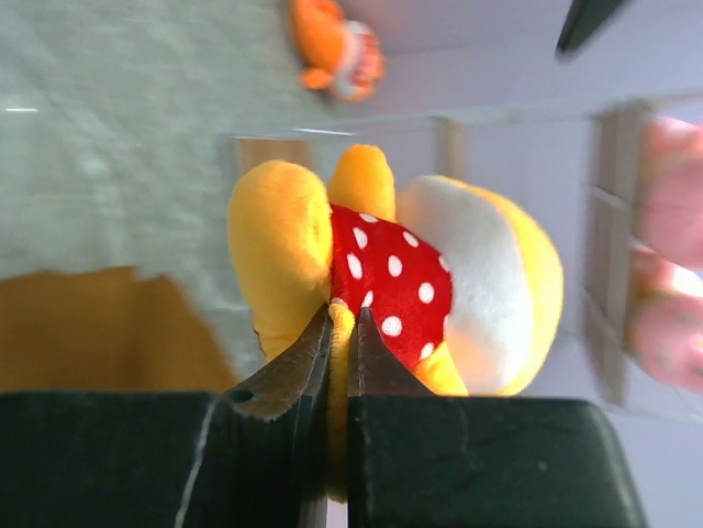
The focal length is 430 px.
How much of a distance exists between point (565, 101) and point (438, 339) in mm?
669

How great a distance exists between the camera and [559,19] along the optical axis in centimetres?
68.3

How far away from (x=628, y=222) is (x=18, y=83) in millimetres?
488

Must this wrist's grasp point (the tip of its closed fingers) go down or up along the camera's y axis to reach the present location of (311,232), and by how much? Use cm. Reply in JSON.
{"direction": "up", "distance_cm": 2.7}

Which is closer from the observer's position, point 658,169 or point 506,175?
point 658,169

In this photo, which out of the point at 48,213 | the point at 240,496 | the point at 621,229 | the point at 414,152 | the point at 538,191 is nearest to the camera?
the point at 240,496

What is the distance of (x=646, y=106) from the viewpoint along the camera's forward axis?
363mm

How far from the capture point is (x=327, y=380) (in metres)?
0.093

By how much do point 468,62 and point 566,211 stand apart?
31.6 cm

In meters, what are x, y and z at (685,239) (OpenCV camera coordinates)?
(0.282, -0.019, 0.369)

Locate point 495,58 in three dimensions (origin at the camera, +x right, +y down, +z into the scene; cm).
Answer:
(23.6, -35.0, 74.2)

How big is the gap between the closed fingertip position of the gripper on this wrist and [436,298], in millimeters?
40

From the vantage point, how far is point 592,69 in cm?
68.6

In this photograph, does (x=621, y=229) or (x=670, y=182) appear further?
(x=621, y=229)

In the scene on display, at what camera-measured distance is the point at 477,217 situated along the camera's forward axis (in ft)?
0.617

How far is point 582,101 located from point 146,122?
0.635 meters

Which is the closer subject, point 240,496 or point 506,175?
point 240,496

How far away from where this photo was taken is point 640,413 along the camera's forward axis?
1.442 ft

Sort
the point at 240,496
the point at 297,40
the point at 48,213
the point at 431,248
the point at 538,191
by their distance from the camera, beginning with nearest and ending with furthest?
the point at 240,496, the point at 431,248, the point at 48,213, the point at 297,40, the point at 538,191

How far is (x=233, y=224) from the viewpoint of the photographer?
13.1 cm

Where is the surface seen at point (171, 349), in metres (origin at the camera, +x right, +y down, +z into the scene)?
(-0.143, 0.067, 0.327)

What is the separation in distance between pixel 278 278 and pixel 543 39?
77.8 cm

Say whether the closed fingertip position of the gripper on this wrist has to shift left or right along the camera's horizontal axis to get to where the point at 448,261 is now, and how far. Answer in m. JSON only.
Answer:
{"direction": "right", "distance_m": 0.042}

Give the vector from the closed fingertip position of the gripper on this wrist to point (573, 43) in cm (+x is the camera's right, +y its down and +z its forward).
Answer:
(10.5, -12.0, 5.0)

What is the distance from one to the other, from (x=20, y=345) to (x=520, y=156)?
67.8cm

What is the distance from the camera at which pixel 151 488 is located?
30mm

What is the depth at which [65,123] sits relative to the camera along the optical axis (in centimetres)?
31.1
